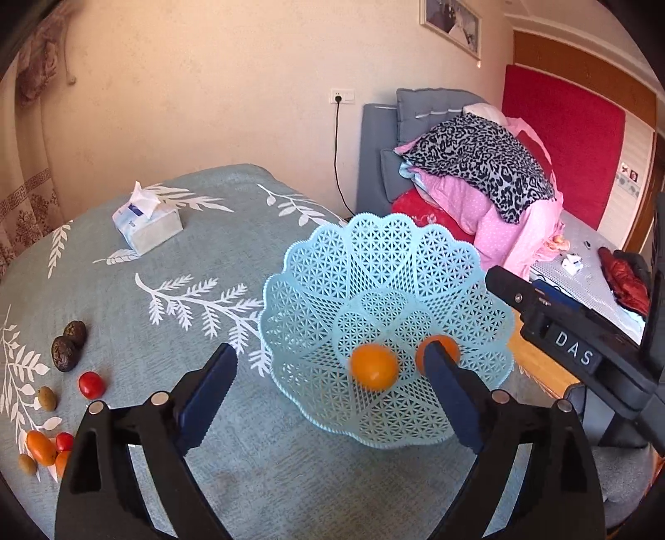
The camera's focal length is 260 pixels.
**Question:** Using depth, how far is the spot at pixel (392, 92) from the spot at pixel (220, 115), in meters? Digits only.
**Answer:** 1.136

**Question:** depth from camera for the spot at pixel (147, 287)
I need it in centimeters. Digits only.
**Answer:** 27.0

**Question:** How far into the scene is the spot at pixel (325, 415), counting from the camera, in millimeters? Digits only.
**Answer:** 144

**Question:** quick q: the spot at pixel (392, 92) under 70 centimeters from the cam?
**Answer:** No

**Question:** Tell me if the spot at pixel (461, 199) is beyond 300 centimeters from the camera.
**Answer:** No

